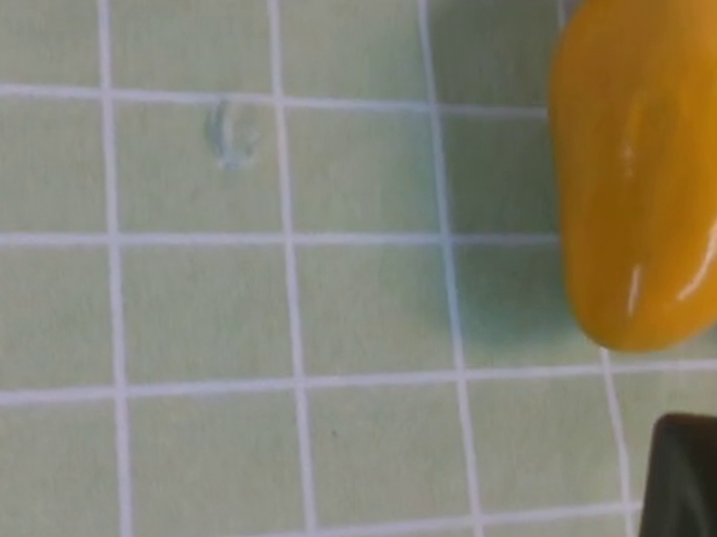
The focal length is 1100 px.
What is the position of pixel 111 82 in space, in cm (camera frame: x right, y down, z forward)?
(-6.7, -5.0, 29.5)

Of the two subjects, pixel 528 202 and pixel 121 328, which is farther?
pixel 528 202

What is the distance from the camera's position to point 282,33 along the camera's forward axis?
1.033 feet

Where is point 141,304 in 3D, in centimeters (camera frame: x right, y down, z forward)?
(-5.7, 1.0, 28.4)

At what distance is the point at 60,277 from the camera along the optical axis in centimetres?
27.9

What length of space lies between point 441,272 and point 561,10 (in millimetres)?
98

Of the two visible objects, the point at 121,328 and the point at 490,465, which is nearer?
the point at 121,328

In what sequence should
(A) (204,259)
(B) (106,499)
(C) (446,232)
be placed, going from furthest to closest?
(C) (446,232), (A) (204,259), (B) (106,499)

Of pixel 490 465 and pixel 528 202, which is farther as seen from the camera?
pixel 528 202

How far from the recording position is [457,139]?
1.073ft

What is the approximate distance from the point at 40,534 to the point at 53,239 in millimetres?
73

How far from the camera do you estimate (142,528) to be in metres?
0.273

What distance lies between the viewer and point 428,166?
32.2 cm

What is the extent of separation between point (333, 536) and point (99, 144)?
121 mm

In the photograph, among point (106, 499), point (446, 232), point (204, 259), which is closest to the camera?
point (106, 499)

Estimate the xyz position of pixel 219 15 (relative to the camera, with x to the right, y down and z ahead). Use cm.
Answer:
(-3.9, -7.2, 31.0)

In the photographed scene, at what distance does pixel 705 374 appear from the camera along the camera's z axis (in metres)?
0.338

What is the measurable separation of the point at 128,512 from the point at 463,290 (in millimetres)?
112

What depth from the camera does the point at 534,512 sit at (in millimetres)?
310

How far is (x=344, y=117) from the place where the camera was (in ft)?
1.037

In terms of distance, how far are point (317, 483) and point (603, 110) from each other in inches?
4.96

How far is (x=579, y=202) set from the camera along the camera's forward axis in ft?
0.989

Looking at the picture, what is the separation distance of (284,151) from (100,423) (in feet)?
0.296
